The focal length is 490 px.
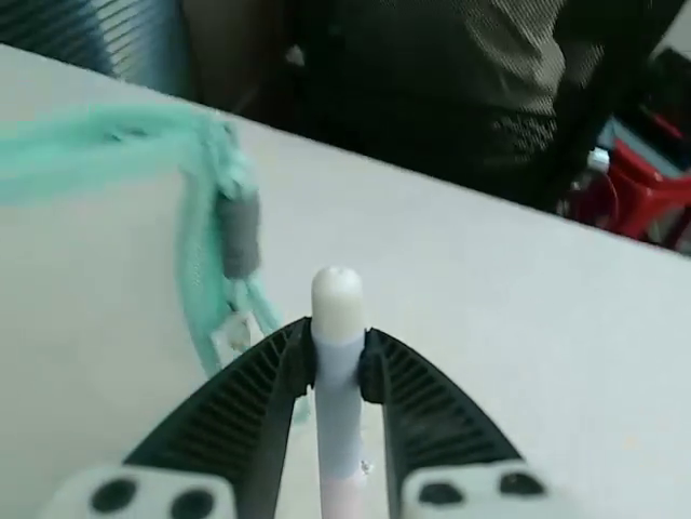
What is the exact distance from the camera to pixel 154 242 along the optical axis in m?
0.363

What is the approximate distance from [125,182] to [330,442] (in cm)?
32.8

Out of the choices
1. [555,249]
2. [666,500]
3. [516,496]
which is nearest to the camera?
[516,496]

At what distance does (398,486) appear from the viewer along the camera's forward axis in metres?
0.078

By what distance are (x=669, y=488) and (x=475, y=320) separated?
15.6 cm

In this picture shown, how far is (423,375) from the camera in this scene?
11.0cm

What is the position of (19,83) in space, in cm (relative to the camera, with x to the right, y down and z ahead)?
(-31.8, -16.6, 45.7)

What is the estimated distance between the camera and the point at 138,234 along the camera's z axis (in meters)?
0.366

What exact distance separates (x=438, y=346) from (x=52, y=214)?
0.989 ft

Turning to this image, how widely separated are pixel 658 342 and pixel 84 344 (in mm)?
405

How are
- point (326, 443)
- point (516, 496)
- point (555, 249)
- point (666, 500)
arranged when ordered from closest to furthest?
point (516, 496) → point (326, 443) → point (666, 500) → point (555, 249)

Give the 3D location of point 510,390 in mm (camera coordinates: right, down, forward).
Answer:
(103, 88, 329)

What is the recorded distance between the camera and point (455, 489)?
74 mm

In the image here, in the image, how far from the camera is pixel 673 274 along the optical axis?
1.379ft

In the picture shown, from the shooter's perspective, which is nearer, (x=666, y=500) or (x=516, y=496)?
(x=516, y=496)

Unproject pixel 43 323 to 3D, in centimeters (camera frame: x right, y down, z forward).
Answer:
(-19.9, 4.0, 30.9)

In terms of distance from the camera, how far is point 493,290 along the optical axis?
38.1 centimetres

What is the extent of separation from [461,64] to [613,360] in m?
0.405

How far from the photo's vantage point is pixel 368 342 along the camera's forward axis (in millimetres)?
130

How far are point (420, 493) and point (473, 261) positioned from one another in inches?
13.23

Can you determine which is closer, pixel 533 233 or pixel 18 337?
pixel 18 337

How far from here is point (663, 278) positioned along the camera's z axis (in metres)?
0.416
